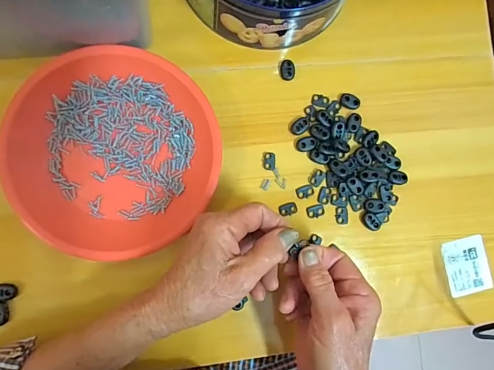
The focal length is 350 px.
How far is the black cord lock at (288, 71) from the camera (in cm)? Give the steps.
Endpoints: (287, 59), (287, 81)
True size: about 2.3 cm
Size in pixels = 81 - 59 = 22 px
Depth = focal length * true size / size in pixels = 350 * 2.3 / 22 = 36.6 cm
